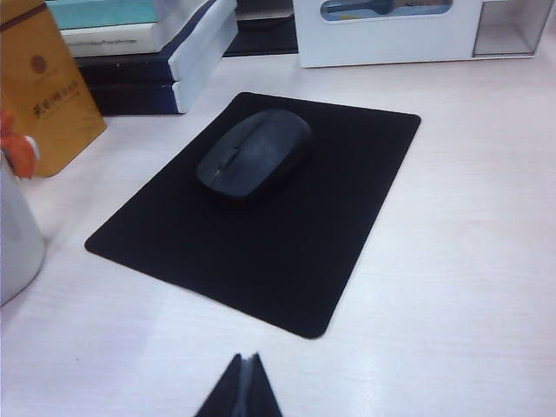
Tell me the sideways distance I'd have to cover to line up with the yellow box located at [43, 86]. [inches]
Left: 7.4 inches
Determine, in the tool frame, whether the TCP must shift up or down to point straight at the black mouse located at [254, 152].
Down
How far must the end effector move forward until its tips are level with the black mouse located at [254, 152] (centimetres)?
~19.9 centimetres
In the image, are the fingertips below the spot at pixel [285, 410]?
No
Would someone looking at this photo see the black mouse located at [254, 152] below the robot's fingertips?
No
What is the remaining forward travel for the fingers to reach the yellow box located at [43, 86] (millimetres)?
~257 millimetres
